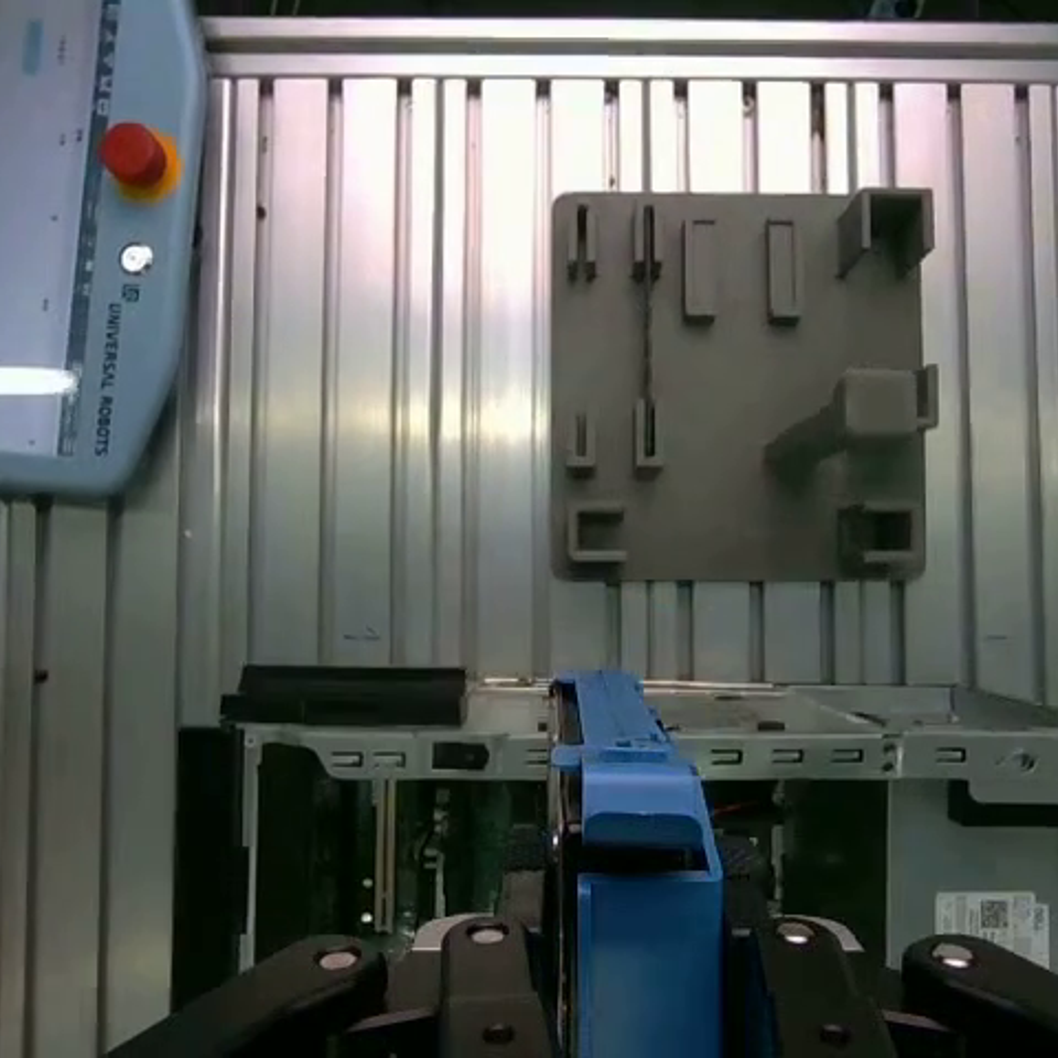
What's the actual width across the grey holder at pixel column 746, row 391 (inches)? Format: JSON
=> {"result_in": 7.9}
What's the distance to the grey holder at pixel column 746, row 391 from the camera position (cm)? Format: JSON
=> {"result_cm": 48.4}
